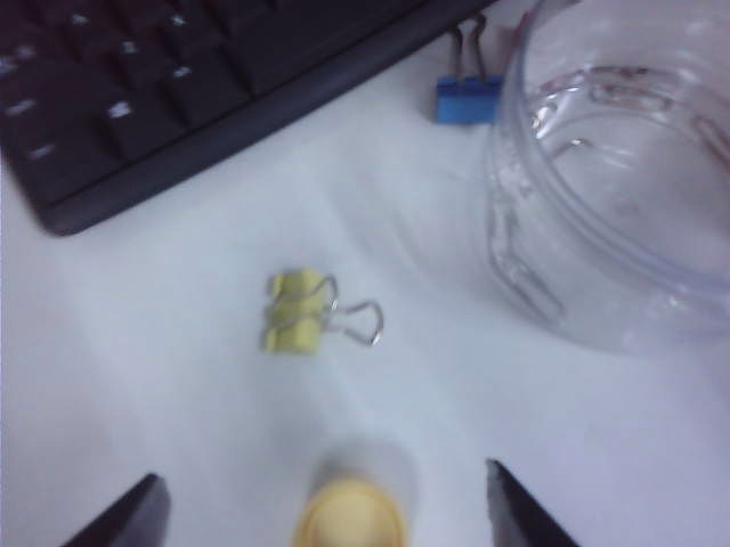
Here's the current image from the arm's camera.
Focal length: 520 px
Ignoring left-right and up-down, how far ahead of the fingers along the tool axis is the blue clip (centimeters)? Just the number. 13.0
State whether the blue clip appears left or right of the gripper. right
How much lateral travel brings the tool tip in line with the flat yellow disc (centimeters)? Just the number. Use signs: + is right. +0.2
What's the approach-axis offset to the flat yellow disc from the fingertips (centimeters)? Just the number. 3.3
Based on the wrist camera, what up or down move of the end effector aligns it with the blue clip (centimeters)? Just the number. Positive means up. +4.4
